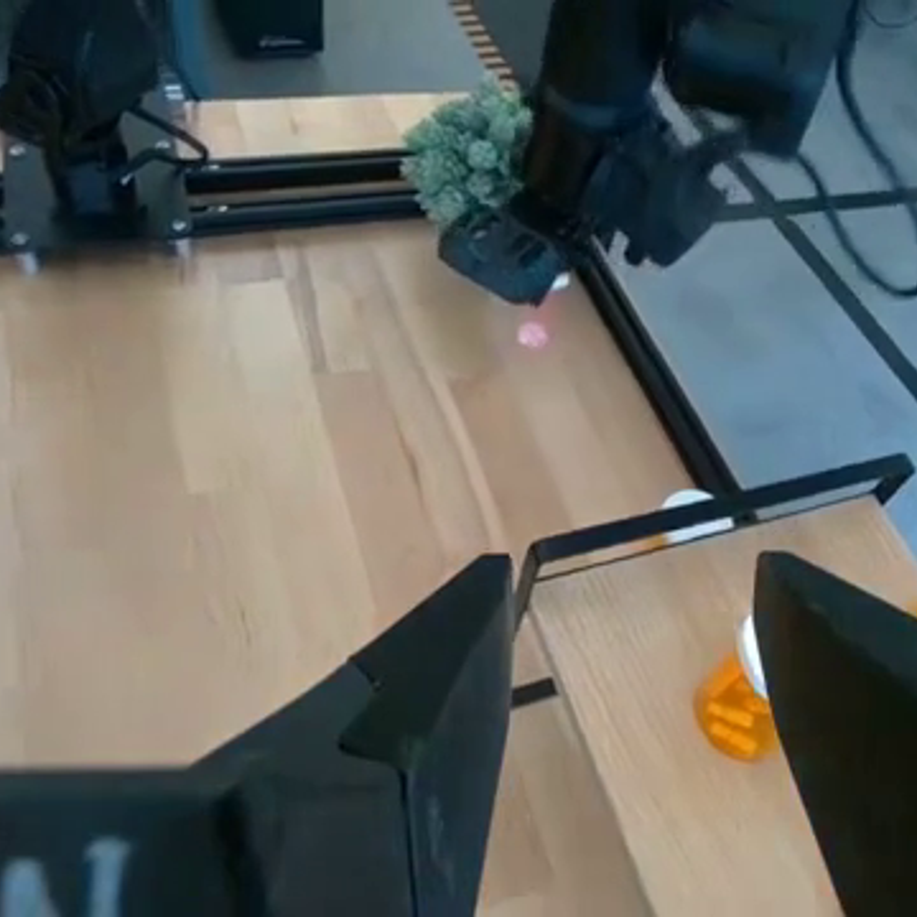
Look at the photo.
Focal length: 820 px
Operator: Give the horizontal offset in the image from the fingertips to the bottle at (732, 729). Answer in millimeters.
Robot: 55 millimeters to the right
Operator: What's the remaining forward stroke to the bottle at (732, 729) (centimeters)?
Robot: 17.4 centimeters
